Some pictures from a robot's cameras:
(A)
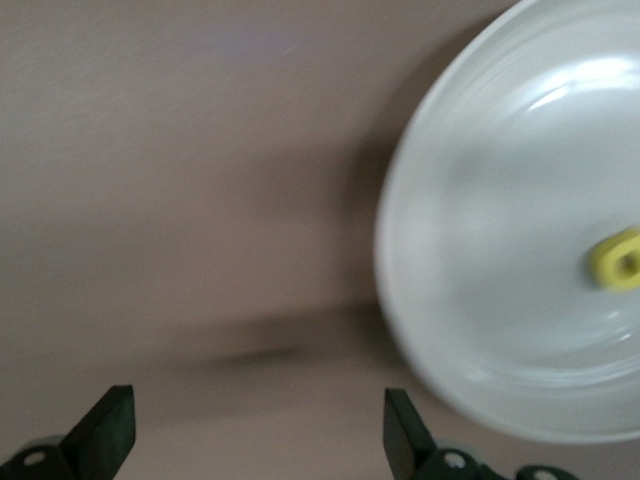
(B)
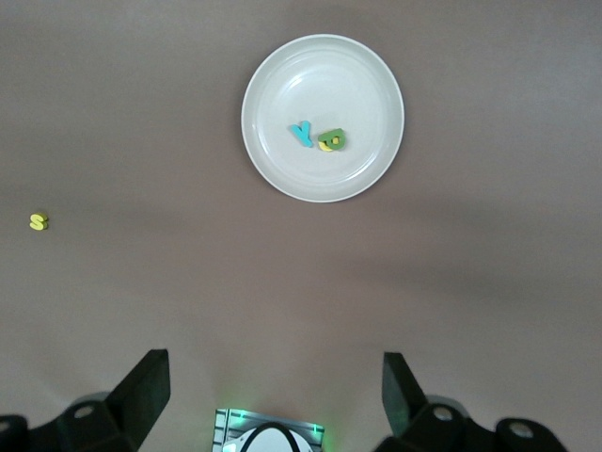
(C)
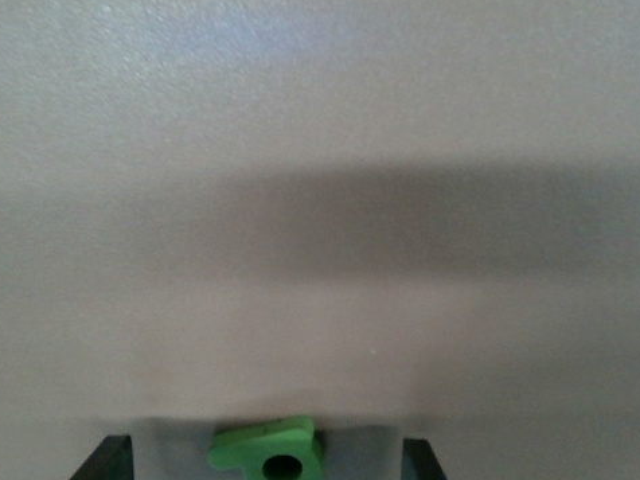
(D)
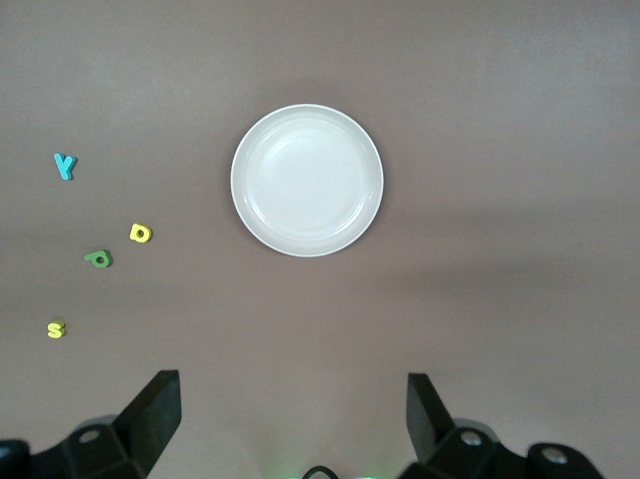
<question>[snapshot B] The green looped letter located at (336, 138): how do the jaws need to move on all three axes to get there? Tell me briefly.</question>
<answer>Looks like 6 cm right, 14 cm up and 32 cm forward.</answer>
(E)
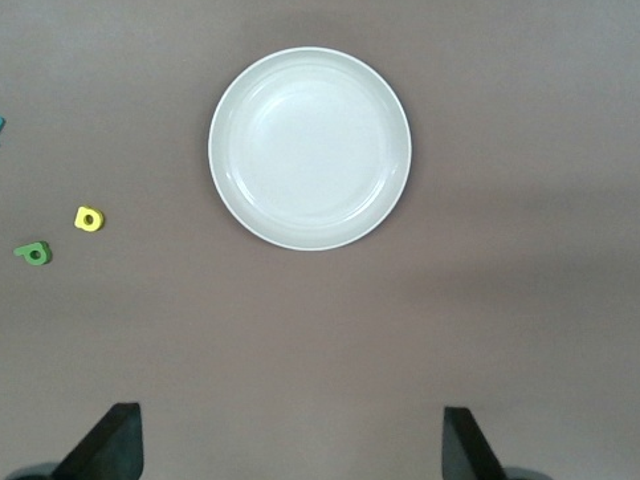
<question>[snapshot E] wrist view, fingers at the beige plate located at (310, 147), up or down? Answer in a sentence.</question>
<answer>The answer is up.</answer>
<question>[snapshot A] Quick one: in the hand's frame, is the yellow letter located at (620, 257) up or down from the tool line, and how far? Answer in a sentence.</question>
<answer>It's 5 cm up.</answer>
